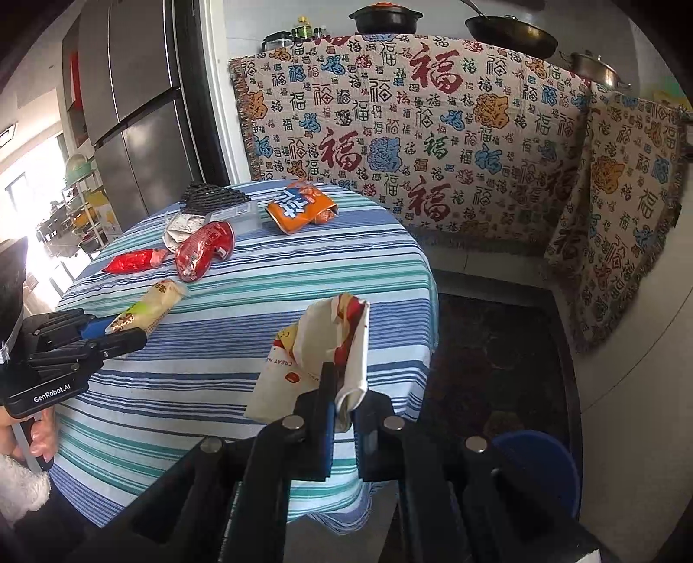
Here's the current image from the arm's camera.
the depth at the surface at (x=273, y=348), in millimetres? Estimated at 153 millimetres.
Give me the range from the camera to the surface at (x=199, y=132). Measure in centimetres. I'd estimate 61.0 centimetres.
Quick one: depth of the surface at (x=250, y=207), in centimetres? The surface at (x=250, y=207) sits about 37.3 centimetres away.
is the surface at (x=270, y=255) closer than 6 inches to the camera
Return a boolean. false
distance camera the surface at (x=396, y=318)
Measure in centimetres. Looks like 24.4 centimetres.
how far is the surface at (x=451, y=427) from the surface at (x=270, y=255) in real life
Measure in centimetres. Approximately 58.0 centimetres.
